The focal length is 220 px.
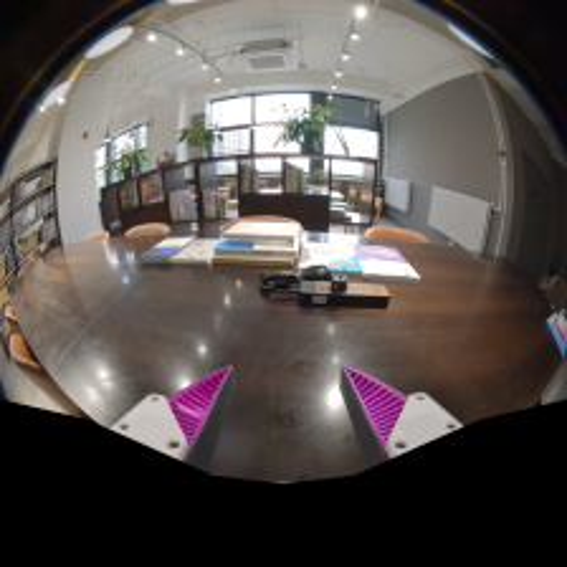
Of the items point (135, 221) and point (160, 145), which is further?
point (160, 145)

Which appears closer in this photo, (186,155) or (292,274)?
(292,274)

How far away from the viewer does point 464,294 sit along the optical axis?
1.744ft

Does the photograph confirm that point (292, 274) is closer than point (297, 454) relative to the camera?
No

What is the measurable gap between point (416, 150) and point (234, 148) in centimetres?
492.2

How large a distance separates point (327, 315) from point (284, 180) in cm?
155.1

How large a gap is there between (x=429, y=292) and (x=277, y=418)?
1.805ft

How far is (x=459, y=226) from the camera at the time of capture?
228.6 cm

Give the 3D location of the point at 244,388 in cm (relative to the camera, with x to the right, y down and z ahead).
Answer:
(-6.0, 16.1, 30.7)

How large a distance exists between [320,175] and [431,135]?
3174 millimetres

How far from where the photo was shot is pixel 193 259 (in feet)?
2.35

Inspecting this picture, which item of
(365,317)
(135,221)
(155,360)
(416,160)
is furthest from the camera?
(416,160)

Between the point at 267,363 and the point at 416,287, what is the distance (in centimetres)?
49.5

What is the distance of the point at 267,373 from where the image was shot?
33.7cm

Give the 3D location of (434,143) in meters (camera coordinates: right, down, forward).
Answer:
(2.675, -2.490, 2.595)

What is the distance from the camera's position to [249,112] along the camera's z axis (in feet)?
16.37

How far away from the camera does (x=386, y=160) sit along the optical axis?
5.05 m

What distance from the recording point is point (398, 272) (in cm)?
62.7

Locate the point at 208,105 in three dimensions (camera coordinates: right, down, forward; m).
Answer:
(-2.291, -5.420, 4.757)

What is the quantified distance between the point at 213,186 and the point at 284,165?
2.755ft

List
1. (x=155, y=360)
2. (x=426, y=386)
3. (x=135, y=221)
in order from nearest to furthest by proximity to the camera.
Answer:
1. (x=426, y=386)
2. (x=155, y=360)
3. (x=135, y=221)

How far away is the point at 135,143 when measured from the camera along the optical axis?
4.79 m

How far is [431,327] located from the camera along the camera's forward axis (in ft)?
1.37
